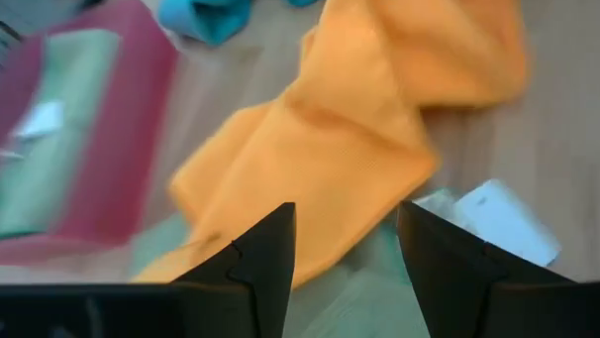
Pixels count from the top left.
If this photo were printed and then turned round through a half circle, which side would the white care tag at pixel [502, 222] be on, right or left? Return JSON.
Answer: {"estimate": "left"}
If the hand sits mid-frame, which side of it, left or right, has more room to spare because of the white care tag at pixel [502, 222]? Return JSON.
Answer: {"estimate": "left"}
